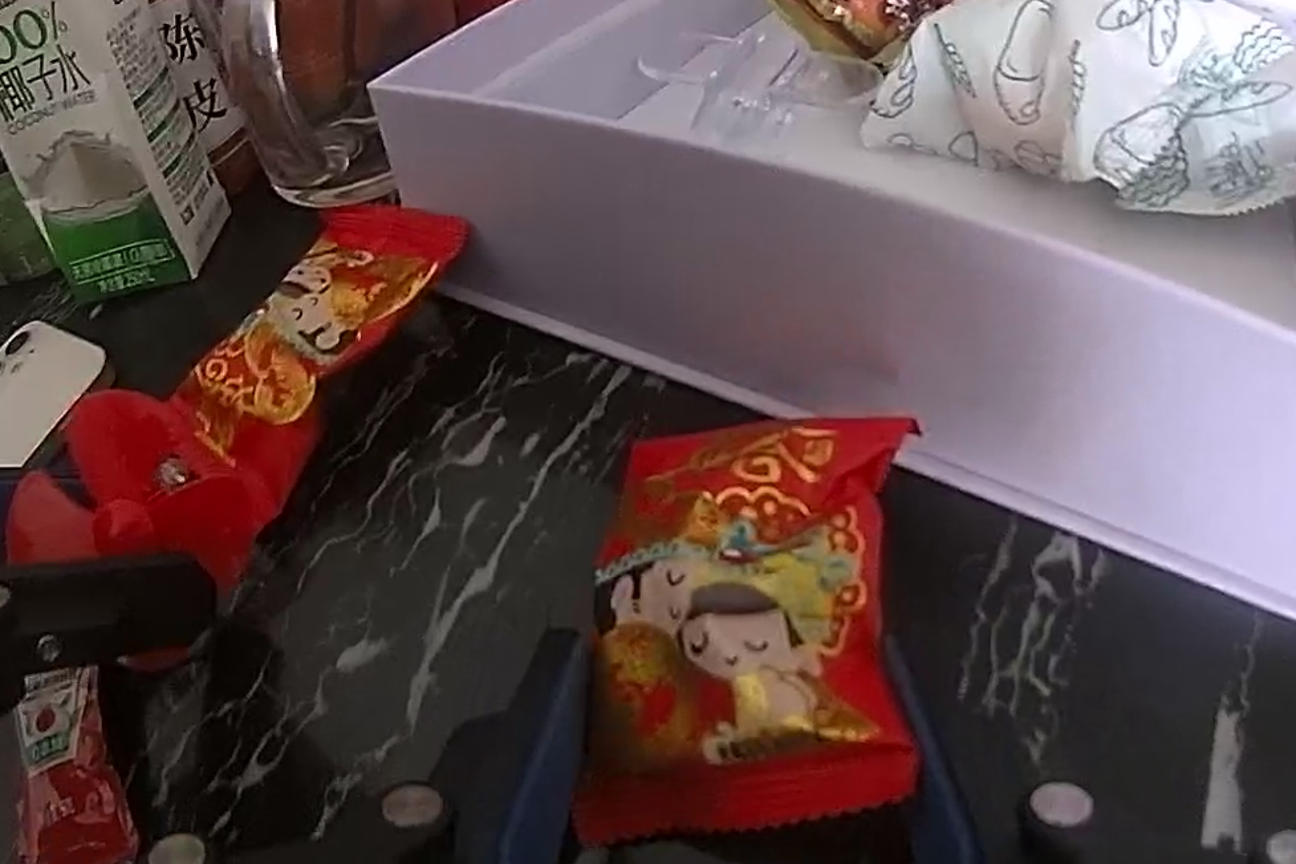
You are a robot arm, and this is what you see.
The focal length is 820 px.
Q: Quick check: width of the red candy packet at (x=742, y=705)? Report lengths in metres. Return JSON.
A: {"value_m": 0.041}
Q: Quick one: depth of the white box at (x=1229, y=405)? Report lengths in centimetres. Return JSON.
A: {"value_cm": 10.9}
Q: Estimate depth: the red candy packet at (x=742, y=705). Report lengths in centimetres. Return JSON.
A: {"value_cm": 10.0}
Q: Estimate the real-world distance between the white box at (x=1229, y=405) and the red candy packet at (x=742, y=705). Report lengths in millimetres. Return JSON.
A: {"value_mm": 86}
